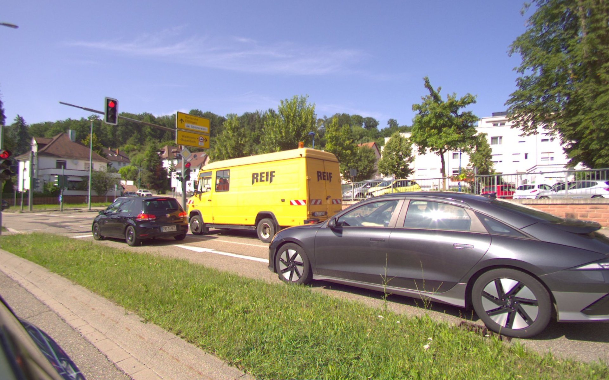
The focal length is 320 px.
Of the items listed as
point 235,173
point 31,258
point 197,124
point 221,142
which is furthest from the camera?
point 221,142

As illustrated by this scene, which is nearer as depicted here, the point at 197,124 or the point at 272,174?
the point at 272,174

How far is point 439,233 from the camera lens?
143 inches

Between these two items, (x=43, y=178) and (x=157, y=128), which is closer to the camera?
(x=157, y=128)

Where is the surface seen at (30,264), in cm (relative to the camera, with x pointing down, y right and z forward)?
(149, -549, 644)

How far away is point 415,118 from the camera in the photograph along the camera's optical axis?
53.1 feet

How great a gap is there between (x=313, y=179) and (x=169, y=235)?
4.66m

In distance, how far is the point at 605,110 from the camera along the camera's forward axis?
19.9 meters

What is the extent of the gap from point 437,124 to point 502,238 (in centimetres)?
1396

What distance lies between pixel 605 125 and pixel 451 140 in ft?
43.6

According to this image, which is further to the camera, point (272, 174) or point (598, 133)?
point (598, 133)

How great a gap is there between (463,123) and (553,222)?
15216 mm

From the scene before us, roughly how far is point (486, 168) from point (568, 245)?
4738 cm

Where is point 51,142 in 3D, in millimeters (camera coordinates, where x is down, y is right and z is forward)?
(-7640, -42388, 53995)

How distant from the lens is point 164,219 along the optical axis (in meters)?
9.58

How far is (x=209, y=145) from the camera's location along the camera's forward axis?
20.2 m

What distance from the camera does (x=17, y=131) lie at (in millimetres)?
68951

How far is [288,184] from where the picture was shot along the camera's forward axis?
9190mm

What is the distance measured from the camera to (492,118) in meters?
52.1

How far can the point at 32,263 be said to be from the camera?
6.41 m

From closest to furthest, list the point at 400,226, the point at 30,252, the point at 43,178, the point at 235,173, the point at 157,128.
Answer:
the point at 400,226, the point at 30,252, the point at 235,173, the point at 157,128, the point at 43,178

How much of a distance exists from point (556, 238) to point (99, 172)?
58.3m

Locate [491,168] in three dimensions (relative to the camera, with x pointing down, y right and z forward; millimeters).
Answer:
(-2718, 26075, 42977)
